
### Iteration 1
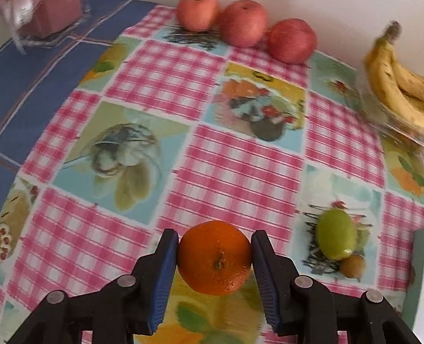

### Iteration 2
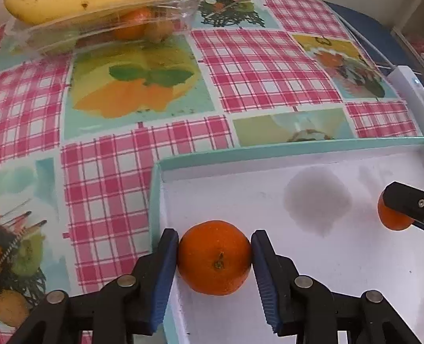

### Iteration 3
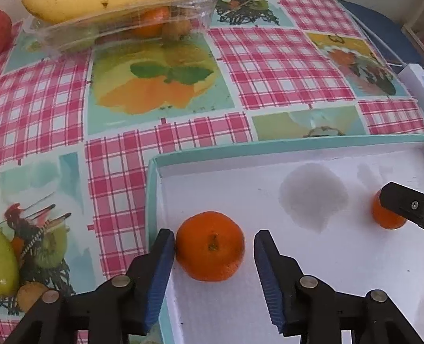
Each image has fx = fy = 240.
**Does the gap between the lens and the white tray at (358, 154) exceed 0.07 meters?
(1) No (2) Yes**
(2) Yes

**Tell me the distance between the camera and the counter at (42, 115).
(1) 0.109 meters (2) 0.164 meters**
(2) 0.164 meters

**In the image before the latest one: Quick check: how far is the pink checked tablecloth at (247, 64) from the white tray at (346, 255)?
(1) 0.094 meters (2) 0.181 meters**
(2) 0.181 meters

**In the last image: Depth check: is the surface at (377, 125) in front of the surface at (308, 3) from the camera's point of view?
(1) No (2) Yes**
(2) Yes

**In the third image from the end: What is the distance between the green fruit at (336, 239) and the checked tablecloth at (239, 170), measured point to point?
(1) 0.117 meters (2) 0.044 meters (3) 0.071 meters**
(1) 0.117 meters

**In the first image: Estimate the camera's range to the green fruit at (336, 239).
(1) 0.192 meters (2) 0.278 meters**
(1) 0.192 meters

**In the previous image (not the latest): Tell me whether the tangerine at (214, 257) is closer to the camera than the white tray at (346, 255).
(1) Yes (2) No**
(1) Yes

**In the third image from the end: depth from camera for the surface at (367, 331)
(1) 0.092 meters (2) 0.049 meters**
(2) 0.049 meters

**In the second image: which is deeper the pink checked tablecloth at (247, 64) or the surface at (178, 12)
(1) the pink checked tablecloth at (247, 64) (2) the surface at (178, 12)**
(1) the pink checked tablecloth at (247, 64)

